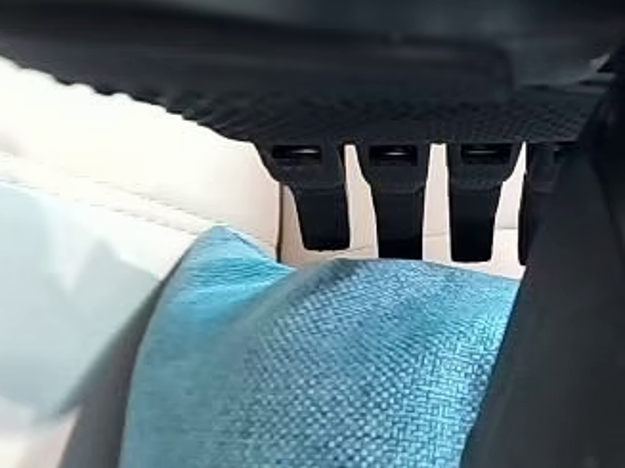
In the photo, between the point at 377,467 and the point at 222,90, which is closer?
the point at 222,90

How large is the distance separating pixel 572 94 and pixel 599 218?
0.78 inches

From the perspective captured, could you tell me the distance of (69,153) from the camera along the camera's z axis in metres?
0.207

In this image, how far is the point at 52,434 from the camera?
0.620ft

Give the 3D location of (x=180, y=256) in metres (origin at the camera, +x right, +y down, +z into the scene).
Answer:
(-0.046, 0.008, 0.230)

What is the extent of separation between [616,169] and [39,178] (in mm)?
181

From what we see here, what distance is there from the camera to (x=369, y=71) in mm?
61

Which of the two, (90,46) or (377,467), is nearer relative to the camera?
(90,46)

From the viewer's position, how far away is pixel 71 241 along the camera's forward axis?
8.00 inches

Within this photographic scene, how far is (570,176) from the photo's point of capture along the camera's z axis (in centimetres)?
6.5

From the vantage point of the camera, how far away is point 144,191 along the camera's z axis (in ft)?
0.741

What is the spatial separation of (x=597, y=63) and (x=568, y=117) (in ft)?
0.060

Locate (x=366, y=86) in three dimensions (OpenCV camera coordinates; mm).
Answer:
(6, -17, 66)

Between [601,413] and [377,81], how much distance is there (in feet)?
0.150

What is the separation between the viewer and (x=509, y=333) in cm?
7.9

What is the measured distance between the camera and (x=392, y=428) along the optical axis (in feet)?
0.314

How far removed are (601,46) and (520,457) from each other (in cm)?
5.3

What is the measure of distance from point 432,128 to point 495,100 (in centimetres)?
1.5

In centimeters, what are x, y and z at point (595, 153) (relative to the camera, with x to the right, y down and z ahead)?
(3.2, -0.9, 6.2)

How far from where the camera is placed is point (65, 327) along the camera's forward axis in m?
0.197
